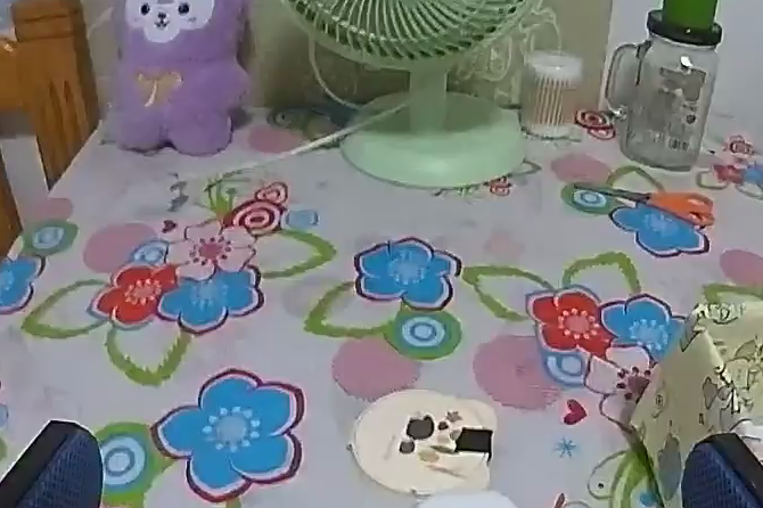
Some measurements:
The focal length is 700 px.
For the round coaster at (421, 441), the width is 0.074 meters.
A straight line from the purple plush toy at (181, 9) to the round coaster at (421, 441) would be 0.447 meters long.
